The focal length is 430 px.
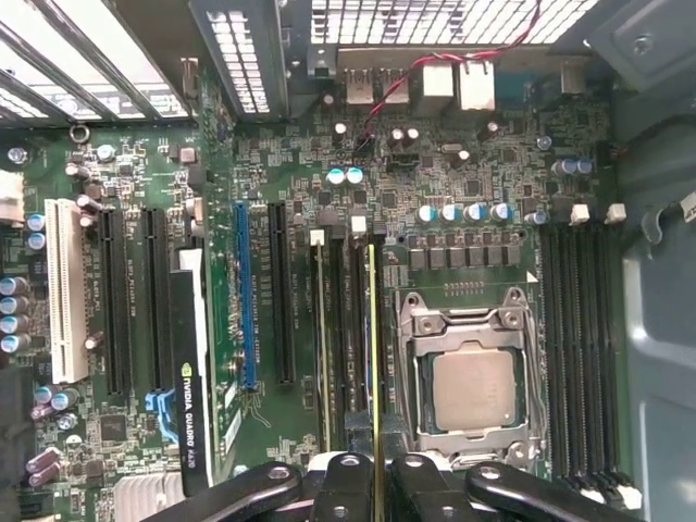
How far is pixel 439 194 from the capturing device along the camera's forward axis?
0.228 metres

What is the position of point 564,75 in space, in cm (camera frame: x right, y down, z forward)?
(10.7, -9.4, 21.0)

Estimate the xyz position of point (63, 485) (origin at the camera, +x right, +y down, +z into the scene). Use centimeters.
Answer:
(-13.9, 10.8, 21.0)

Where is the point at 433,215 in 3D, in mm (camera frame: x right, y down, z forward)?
(45, -26, 221)

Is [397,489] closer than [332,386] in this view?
Yes

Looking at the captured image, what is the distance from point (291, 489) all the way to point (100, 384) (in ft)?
0.513

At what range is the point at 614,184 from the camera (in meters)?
0.237

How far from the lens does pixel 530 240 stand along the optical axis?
0.232m

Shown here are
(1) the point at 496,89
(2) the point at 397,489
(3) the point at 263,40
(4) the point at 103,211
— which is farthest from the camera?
(1) the point at 496,89

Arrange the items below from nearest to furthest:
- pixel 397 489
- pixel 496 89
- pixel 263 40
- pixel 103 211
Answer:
pixel 397 489 < pixel 263 40 < pixel 103 211 < pixel 496 89

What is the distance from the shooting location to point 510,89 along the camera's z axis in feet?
0.743

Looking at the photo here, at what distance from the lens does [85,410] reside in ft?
0.694

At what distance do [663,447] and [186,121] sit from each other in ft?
0.960

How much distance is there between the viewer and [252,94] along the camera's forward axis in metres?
0.187

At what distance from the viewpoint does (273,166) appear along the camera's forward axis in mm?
221

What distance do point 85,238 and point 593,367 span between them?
27.2 cm

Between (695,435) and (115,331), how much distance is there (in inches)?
10.91

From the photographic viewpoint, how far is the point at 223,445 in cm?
15.6

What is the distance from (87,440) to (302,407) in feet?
0.352

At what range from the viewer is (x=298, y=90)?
0.220 meters

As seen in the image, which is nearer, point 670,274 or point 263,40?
point 263,40

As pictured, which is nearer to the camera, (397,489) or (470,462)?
(397,489)

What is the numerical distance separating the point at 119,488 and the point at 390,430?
0.145 m
